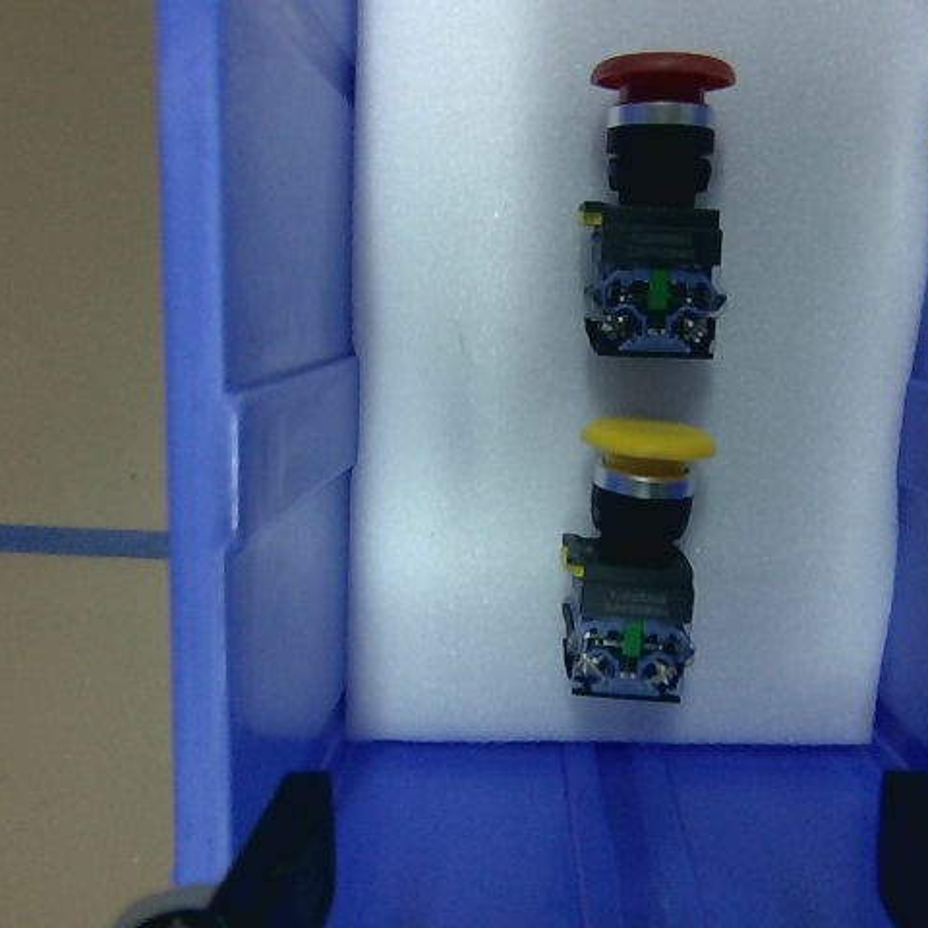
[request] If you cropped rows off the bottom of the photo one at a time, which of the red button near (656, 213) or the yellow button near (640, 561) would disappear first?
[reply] The yellow button.
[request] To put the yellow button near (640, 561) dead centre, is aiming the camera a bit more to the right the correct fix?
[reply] Yes.
